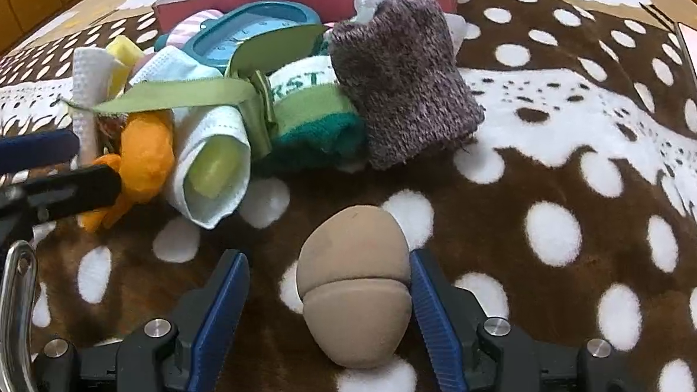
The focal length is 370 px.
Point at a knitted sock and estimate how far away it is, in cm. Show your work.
Position in the image: (393, 64)
Edges: (376, 10), (431, 149)
Size in the image = sqrt((431 - 376)^2 + (149 - 10)^2) = 149 px
Actual size: about 5.9 cm
Depth = focal length * actual size / size in the image = 370 * 5.9 / 149 = 14.7 cm
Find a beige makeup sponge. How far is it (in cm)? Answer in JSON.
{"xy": [353, 274], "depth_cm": 10.6}
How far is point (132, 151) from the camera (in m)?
0.131
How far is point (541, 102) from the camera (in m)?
0.184
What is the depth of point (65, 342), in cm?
6.1
